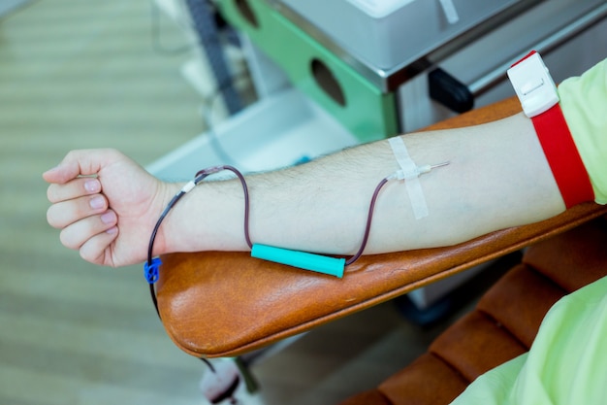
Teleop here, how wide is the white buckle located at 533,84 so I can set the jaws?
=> 3 cm
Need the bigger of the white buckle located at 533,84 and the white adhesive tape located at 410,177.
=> The white adhesive tape
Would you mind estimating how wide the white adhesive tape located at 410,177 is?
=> 1 cm
